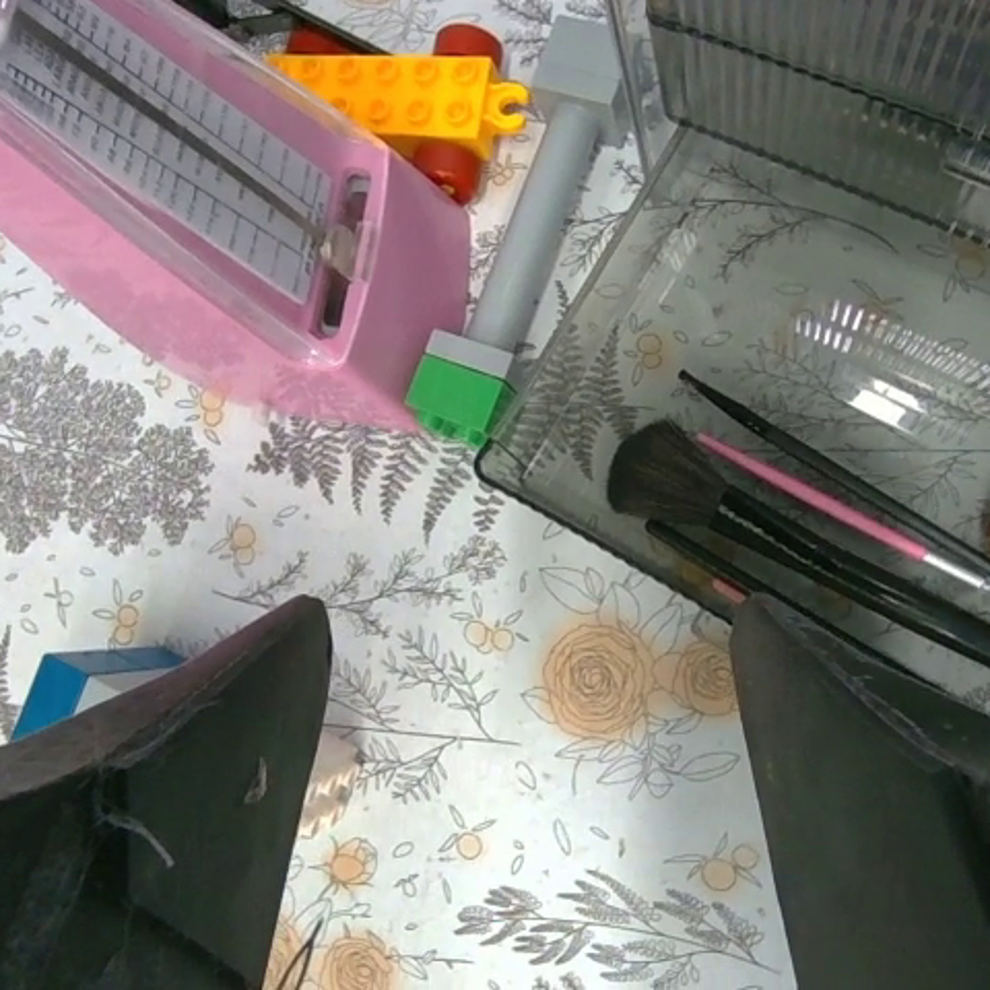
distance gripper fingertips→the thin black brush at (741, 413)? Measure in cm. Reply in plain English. The separation between the fingertips and the thin black brush at (741, 413) measures 18.7 cm.
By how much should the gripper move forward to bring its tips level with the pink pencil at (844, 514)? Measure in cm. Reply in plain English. Measured along the approach axis, the fingertips are short of the pink pencil at (844, 514) by 10.8 cm.
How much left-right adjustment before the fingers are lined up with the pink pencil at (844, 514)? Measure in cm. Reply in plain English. The horizontal offset in the image from the tool tip to the pink pencil at (844, 514) is 10.5 cm to the right.
